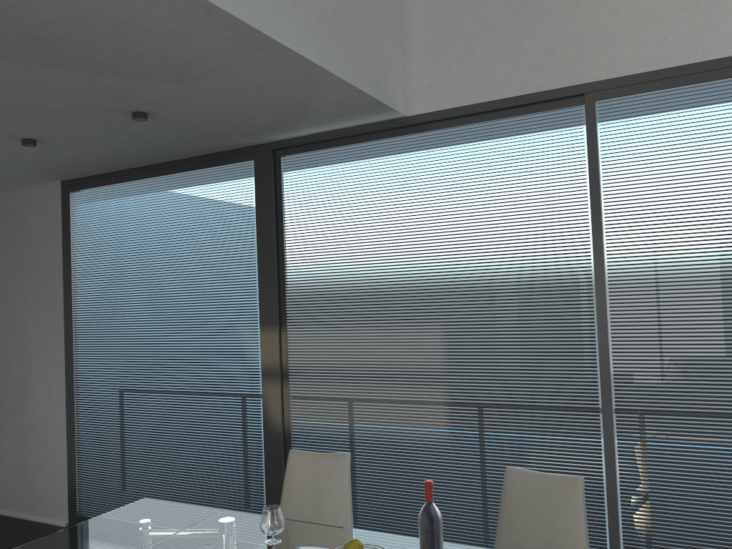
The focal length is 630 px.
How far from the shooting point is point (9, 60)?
2.60m

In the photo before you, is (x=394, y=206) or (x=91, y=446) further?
(x=91, y=446)

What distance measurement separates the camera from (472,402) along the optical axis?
3.44 metres

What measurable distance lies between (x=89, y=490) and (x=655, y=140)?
4534 mm

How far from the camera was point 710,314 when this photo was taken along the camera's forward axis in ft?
9.58

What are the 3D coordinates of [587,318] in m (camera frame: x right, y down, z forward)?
(1.11, 0.22, 3.17)

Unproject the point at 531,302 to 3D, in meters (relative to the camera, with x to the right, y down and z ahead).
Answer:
(0.86, 0.15, 3.29)

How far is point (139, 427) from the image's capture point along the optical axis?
15.1 feet

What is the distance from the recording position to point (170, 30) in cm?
239

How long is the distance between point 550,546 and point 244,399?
2.33 m

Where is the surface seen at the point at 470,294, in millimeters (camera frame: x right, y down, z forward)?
(565, 111, 3442)

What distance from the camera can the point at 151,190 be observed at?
4.59 m

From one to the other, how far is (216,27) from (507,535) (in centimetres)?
224

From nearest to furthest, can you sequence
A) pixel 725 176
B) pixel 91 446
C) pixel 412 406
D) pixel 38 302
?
pixel 725 176 < pixel 412 406 < pixel 91 446 < pixel 38 302

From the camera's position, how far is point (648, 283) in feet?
9.95

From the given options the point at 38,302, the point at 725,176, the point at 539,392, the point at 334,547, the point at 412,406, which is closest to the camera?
the point at 334,547

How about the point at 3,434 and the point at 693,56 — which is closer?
the point at 693,56

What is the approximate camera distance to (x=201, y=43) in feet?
8.27

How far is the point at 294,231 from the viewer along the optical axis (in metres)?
4.02

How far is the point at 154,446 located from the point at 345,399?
64.0 inches

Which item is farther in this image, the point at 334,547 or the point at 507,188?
the point at 507,188

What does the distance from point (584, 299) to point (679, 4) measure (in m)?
1.46

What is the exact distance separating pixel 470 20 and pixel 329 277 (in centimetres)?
168
